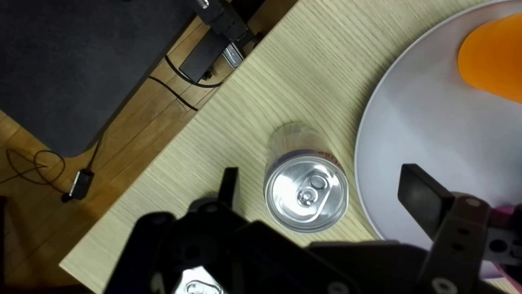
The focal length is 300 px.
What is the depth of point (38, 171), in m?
1.10
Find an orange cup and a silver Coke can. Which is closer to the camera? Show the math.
Orange cup: at (490, 53), depth ≈ 21.5 cm
Silver Coke can: at (305, 177), depth ≈ 19.2 cm
Comparison: 19.2 < 21.5
Answer: silver Coke can
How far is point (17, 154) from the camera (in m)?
1.09
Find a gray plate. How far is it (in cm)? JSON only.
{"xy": [437, 125], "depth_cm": 28.2}
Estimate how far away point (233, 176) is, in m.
0.14
